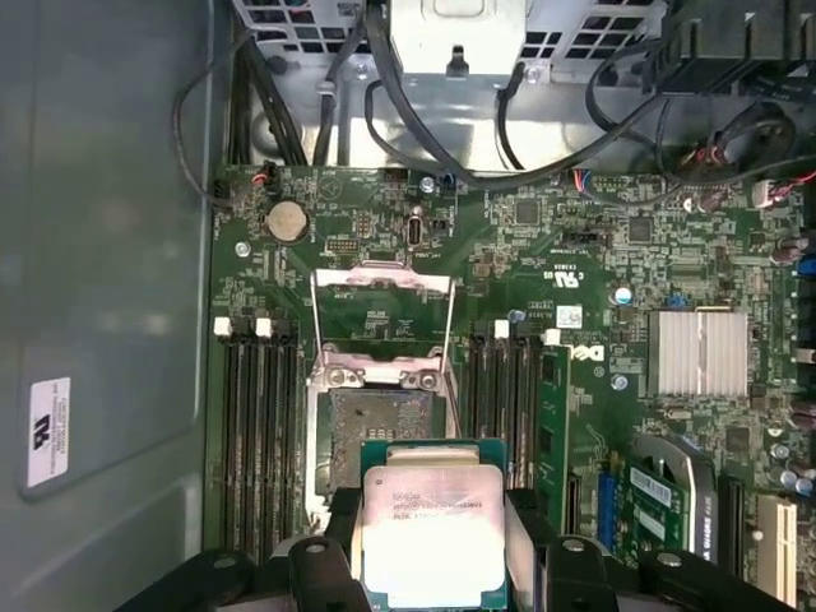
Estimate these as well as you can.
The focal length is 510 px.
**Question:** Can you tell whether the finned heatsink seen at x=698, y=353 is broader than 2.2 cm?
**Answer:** Yes

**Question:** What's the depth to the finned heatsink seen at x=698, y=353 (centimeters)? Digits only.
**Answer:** 24.5

